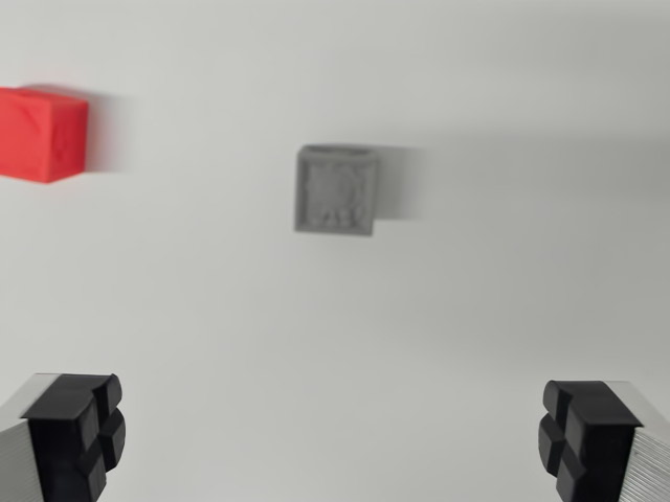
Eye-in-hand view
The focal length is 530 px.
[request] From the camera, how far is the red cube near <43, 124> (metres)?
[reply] about 0.342 metres
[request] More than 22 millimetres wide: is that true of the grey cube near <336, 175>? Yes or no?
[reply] yes
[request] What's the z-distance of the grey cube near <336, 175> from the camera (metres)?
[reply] about 0.350 metres
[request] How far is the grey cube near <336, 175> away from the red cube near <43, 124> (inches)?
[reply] about 7.5 inches
